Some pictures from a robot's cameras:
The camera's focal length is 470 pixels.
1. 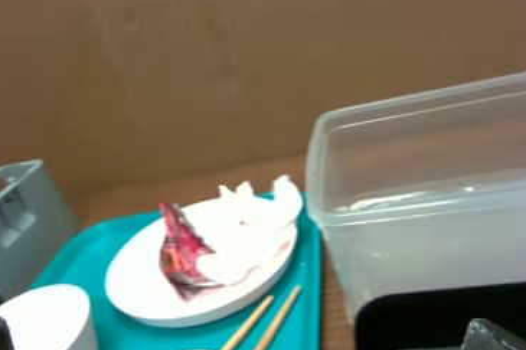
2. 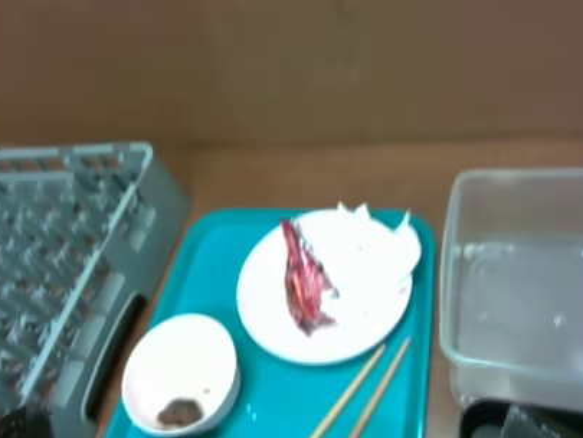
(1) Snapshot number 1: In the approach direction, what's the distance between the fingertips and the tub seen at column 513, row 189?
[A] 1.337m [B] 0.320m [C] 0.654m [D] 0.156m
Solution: [D] 0.156m
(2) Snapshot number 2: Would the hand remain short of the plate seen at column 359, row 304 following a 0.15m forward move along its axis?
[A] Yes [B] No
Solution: [A] Yes
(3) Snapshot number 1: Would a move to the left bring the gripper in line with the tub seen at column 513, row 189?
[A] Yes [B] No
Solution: [B] No
